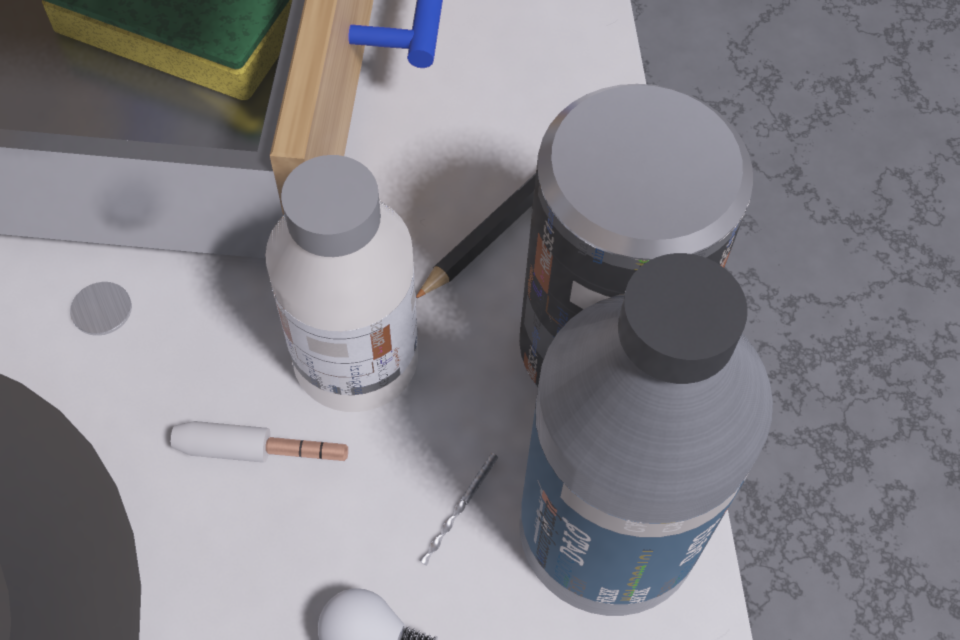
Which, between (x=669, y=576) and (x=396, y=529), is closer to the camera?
(x=669, y=576)

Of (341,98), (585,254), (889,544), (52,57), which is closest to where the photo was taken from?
(585,254)

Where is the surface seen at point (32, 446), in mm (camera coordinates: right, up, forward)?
(-161, -45, 424)

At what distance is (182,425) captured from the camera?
43.2 centimetres

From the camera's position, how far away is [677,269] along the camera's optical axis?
0.291m

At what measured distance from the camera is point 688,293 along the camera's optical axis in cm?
28.8

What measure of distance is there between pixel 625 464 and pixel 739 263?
1.002 m

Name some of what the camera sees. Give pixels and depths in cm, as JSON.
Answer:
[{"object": "can", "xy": [625, 200], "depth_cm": 34.9}]

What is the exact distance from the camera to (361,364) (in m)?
0.414

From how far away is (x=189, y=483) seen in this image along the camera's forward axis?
17.04 inches

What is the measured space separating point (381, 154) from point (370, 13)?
0.234ft

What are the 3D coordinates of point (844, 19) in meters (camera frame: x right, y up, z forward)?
(0.449, 0.370, 1.453)

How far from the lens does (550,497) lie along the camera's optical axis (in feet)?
1.153

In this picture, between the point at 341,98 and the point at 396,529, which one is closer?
the point at 396,529

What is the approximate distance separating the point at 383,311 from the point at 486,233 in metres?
0.099

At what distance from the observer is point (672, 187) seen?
0.352 metres

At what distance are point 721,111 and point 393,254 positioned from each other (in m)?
1.066

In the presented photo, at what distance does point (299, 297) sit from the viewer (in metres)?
0.382
